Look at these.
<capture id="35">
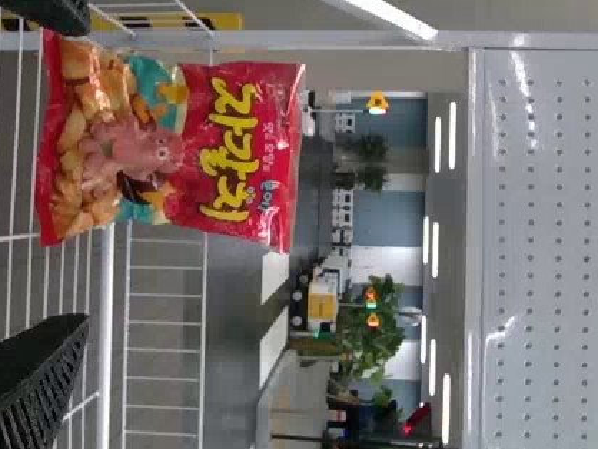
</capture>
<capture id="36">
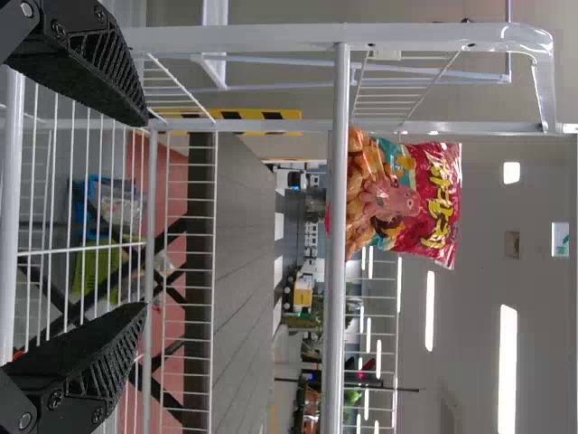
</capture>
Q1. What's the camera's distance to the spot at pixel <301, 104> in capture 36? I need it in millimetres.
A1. 1549 millimetres

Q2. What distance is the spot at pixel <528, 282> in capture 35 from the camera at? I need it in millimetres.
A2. 512 millimetres

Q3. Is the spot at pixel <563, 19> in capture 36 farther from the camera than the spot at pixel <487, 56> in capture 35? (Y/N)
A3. Y

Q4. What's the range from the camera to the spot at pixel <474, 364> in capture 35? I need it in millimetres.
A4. 521 millimetres

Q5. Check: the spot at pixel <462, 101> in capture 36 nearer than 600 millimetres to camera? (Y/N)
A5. N

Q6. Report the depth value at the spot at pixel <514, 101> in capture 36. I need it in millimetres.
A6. 1448 millimetres

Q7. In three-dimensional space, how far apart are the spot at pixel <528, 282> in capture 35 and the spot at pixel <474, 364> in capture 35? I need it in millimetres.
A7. 89 millimetres

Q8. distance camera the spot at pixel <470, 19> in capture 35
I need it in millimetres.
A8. 1453 millimetres

